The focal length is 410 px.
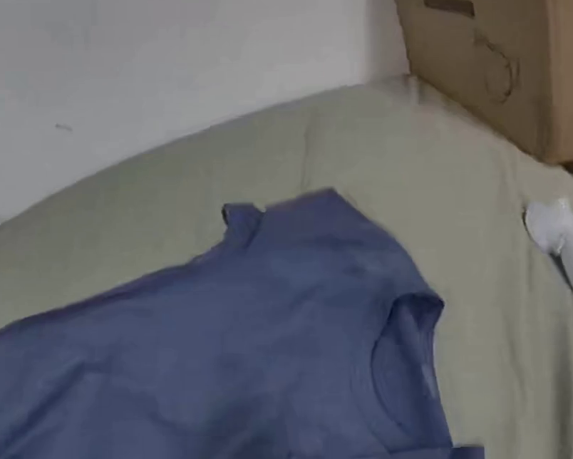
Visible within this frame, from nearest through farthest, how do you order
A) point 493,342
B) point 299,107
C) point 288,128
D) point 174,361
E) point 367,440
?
point 367,440 < point 493,342 < point 174,361 < point 288,128 < point 299,107

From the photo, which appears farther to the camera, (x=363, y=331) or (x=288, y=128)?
(x=288, y=128)

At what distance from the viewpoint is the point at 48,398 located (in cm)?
38.3

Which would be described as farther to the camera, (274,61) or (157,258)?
(274,61)

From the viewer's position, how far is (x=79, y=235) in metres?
0.750

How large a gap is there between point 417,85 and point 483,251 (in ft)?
2.137

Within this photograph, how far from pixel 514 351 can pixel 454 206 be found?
0.230 m

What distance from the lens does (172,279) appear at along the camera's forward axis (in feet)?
1.635

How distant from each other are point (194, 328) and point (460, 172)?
1.401ft

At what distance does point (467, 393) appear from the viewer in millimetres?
291

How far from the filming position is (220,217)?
0.620m

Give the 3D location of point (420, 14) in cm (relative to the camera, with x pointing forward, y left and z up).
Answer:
(84.5, -31.5, 50.2)

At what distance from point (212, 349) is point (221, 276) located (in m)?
0.110

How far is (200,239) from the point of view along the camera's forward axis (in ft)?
1.909

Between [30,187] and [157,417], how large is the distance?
3.430 feet

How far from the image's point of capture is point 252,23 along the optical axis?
95.9 centimetres

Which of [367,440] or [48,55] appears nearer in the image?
[367,440]

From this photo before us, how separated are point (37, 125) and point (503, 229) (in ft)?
3.672

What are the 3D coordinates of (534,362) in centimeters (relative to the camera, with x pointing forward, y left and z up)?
(29.8, -21.7, -9.6)

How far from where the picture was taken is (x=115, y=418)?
1.114 ft

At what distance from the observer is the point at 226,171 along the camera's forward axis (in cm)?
76.5

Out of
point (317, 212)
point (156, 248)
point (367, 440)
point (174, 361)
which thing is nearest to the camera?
point (367, 440)

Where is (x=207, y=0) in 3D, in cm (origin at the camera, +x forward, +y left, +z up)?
(91.1, 16.1, 57.6)
